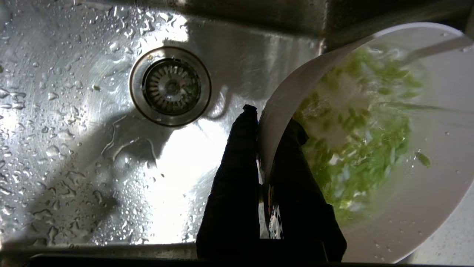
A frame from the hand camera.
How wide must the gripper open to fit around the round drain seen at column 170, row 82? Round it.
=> roughly 5 inches
